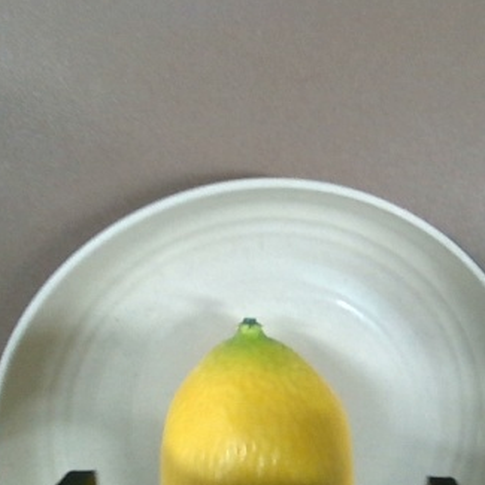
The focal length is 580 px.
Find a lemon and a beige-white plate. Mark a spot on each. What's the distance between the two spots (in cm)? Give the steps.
Lemon: pixel (257, 467), depth: about 16.1 cm
Beige-white plate: pixel (414, 311), depth: about 21.4 cm
Gap in the image plane: about 6.8 cm
Depth gap = 21.4 - 16.1 = 5.3 cm
Total distance = sqrt(gap in the image plane^2 + depth gap^2) = sqrt(6.8^2 + 5.3^2) = 8.6 cm
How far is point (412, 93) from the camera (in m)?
0.21
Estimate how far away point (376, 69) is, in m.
0.21
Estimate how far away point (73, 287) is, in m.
0.19
